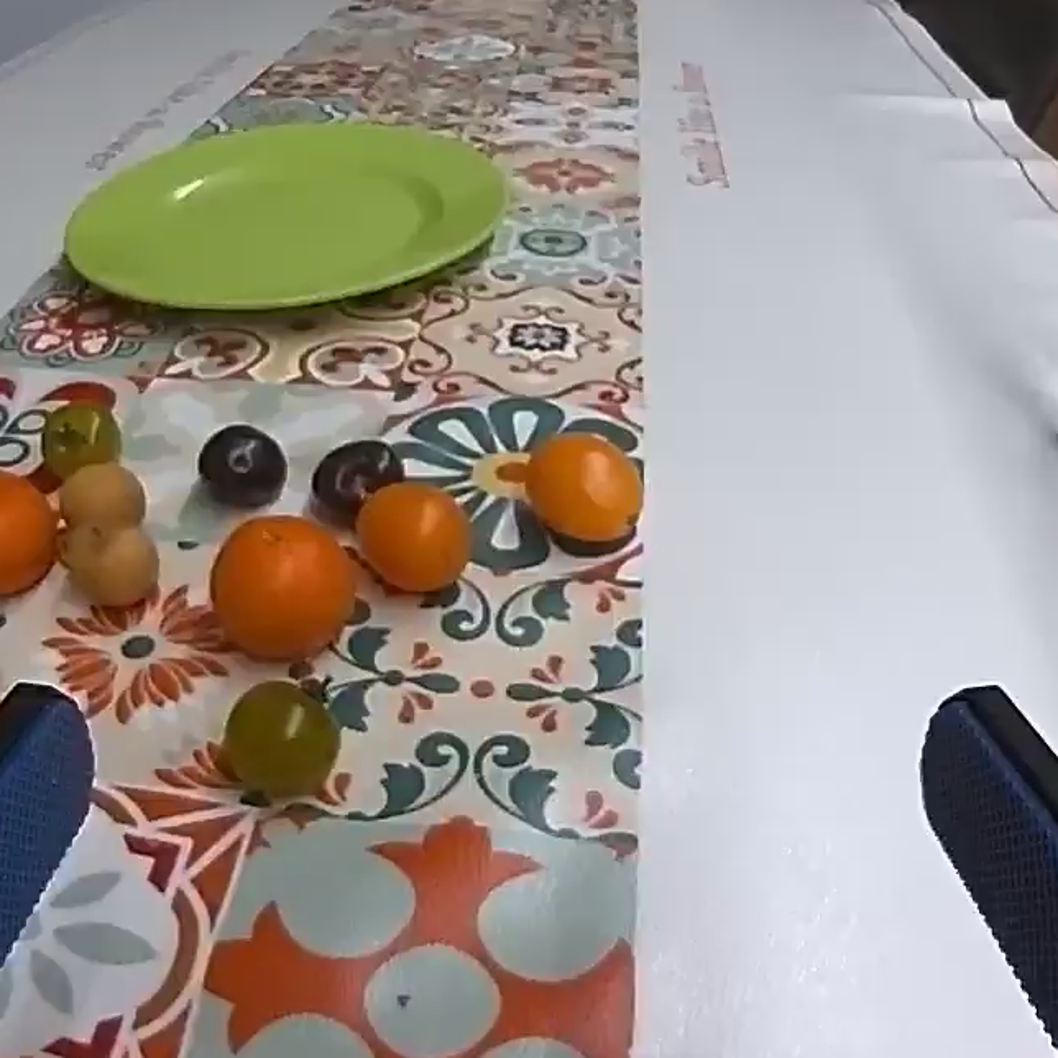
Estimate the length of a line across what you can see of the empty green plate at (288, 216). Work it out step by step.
True size ≈ 22.0 cm
Opposite edges: (64, 243), (513, 187)
Size in pixels = sqrt((513 - 64)^2 + (243 - 187)^2) = 452 px
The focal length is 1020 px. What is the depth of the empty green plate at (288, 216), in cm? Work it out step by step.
Distance from the camera = focal length * true size / size in pixels = 1020 * 22.0 / 452 = 49.6 cm
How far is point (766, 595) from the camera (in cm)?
29.1
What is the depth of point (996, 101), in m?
0.715
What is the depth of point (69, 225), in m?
0.461
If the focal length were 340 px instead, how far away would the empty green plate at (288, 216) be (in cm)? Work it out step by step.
Distance from the camera = focal length * true size / size in pixels = 340 * 22.0 / 452 = 16.5 cm
